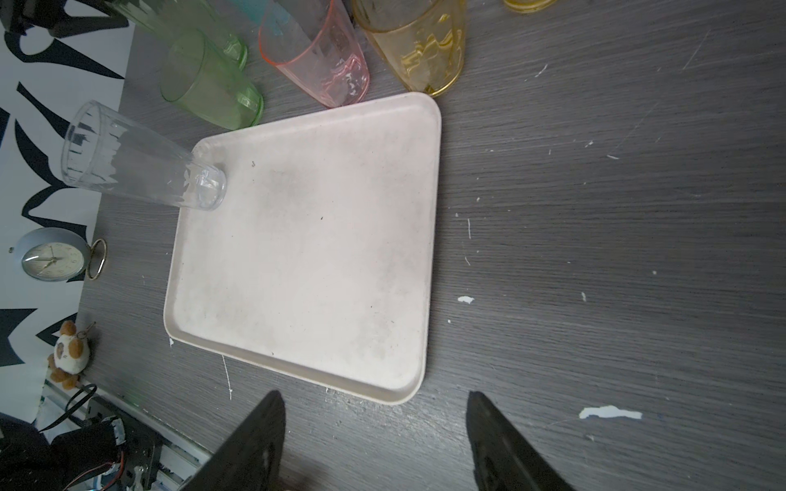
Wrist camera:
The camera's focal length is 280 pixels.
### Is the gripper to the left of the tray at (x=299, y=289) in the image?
No.

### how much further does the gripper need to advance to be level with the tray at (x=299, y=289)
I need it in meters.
~0.190 m.

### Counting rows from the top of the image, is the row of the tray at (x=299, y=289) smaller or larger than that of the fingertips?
Smaller.

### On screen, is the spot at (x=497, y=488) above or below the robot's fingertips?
Below.

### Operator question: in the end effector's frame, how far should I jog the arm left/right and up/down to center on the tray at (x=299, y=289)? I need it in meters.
Left: 0.093 m; down: 0.087 m.

